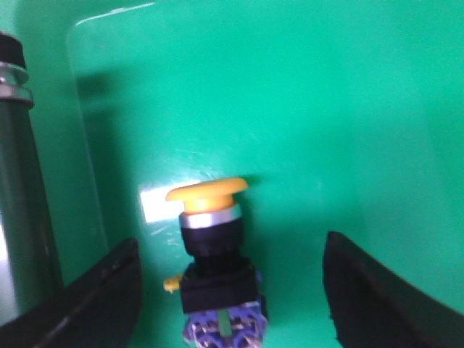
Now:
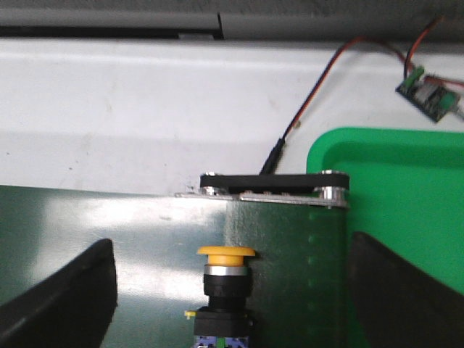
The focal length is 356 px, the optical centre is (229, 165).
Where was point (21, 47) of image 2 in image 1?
out of view
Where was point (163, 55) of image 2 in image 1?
out of view
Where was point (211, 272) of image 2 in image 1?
moved
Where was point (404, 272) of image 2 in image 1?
on the gripper
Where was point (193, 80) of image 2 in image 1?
out of view
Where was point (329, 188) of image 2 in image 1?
out of view
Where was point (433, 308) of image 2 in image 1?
on the gripper
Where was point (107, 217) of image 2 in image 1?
out of view
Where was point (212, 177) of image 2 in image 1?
out of view
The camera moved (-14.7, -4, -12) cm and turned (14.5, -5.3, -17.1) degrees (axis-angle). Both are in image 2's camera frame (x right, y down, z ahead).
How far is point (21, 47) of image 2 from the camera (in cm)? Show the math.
In image 1: out of view, so can't triangulate
Estimated depth ~ 40.3 cm
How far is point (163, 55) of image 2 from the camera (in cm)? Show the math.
In image 1: out of view, so can't triangulate
Estimated depth ~ 38.7 cm
